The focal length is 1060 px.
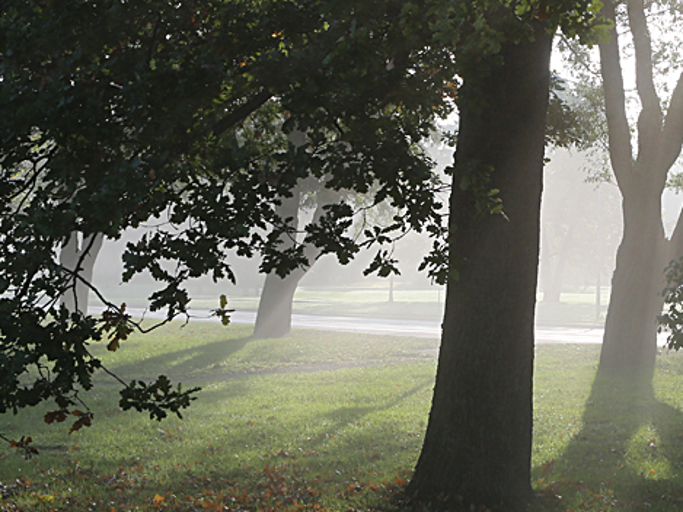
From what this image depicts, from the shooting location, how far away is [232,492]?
11.0 metres

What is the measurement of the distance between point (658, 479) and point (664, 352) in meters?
18.7

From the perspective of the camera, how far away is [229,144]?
290 inches

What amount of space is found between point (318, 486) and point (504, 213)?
13.2 feet

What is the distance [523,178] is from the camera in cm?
904

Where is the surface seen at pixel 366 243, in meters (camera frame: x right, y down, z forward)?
(0.18, -0.09, 7.34)

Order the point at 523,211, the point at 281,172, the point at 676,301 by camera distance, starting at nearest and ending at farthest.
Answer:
the point at 281,172, the point at 523,211, the point at 676,301

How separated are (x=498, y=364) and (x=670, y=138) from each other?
478 inches

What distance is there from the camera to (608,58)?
19624 mm

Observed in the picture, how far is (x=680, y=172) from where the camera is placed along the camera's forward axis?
2408 centimetres

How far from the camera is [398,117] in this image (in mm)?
7605

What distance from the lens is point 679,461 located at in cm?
1216

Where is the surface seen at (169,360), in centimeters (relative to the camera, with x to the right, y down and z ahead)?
(-382, 232, 2564)

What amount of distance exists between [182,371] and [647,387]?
9.86m

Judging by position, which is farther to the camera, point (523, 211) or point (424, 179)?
point (523, 211)

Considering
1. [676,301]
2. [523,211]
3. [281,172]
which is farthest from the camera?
[676,301]

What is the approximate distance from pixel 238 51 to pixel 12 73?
154cm

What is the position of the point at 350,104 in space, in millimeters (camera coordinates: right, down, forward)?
(63, -1008, 7032)

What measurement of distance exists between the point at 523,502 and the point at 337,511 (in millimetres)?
1669

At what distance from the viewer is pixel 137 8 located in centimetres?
792

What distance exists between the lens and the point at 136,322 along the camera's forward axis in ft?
22.0

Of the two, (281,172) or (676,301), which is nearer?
(281,172)
